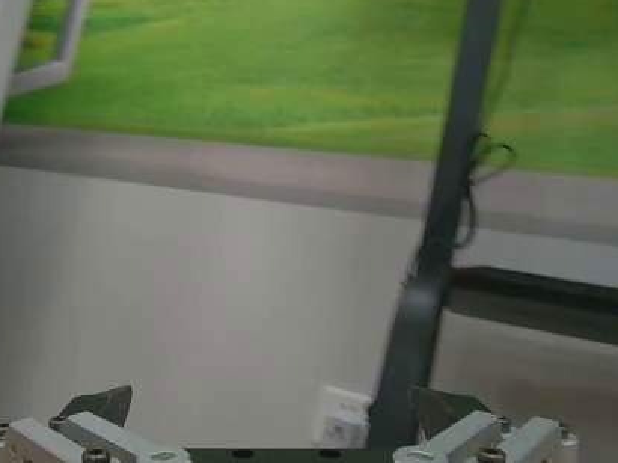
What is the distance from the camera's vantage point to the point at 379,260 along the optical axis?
2.785 feet

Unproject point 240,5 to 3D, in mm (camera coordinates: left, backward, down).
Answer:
(119, -1007, -383)

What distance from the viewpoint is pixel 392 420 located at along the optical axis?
53.0 cm

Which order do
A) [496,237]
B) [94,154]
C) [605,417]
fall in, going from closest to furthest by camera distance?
[605,417] < [496,237] < [94,154]

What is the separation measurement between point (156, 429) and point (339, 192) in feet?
1.516

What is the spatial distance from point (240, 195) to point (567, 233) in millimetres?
463

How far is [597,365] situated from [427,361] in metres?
0.316

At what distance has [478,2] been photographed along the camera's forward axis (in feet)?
2.434

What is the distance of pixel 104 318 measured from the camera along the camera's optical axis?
0.950 metres

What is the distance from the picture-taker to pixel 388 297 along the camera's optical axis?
32.89 inches

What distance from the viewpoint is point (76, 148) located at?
1.042 meters

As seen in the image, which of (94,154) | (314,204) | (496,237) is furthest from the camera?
(94,154)

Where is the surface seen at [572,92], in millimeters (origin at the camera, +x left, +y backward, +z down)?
(-344, -828, -183)

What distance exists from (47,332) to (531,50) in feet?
2.874

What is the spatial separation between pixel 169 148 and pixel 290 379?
43.5 centimetres

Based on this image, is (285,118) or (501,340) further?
(285,118)

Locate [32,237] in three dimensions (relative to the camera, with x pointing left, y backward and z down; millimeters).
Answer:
(507, -1028, 10)

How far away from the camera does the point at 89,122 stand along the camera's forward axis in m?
1.045

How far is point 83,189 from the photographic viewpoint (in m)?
1.017

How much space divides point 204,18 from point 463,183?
1.886ft

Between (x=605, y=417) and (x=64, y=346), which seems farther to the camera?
(x=64, y=346)

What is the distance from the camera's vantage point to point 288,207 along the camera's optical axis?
35.57 inches

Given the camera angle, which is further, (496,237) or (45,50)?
(45,50)
